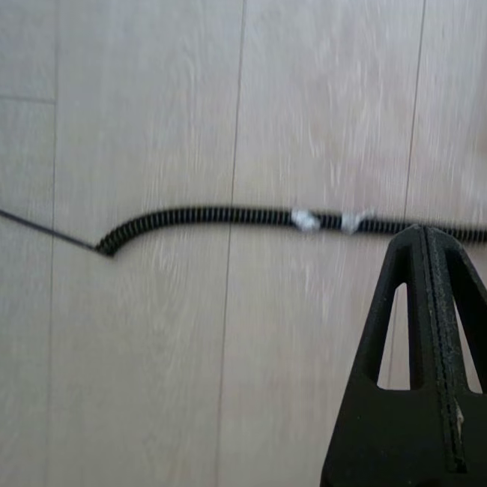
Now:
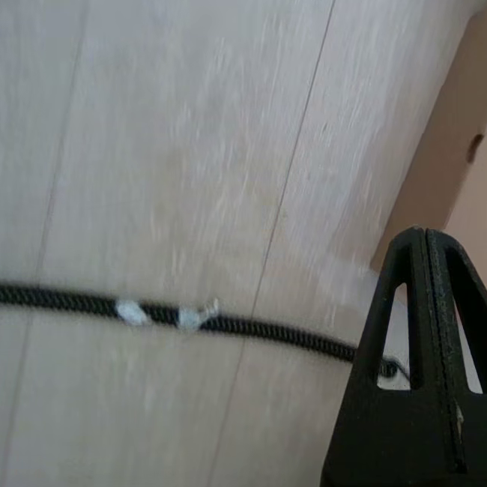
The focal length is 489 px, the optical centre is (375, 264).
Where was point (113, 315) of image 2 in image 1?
[289, 224]
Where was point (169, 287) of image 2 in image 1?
[331, 196]
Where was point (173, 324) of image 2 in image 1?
[338, 228]
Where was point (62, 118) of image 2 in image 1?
[238, 67]
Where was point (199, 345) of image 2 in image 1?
[363, 248]
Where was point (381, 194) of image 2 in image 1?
out of view
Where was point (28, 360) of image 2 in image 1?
[230, 271]
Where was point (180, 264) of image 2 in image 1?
[336, 177]
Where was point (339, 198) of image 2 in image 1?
[466, 96]
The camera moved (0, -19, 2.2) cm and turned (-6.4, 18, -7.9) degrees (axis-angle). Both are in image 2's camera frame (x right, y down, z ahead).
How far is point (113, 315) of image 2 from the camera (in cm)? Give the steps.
In image 1: (289, 224)
Lens distortion: small
Without the rotation = (289, 224) rotated by (6.4, -18, 7.9) degrees = (124, 135)
Shift in y = 135 - 315 = -180 px
Pixels from centre = 135 - 264 = -129 px
Depth = (focal length · move down - pixels from centre · move ahead) / shift = (489 · (-19) - (-129) · 2.2) / (-180) = (-9291 - (-283.8)) / (-180) = -9007.2 / (-180) = 50.0 cm
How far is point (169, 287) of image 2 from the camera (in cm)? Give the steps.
In image 1: (331, 196)
Lens distortion: small
Without the rotation = (331, 196) rotated by (6.4, -18, 7.9) degrees = (179, 114)
Shift in y = 114 - 287 = -173 px
Pixels from centre = 114 - 264 = -150 px
Depth = (focal length · move down - pixels from centre · move ahead) / shift = (489 · (-19) - (-150) · 2.2) / (-173) = (-9291 - (-330)) / (-173) = -8961 / (-173) = 51.8 cm
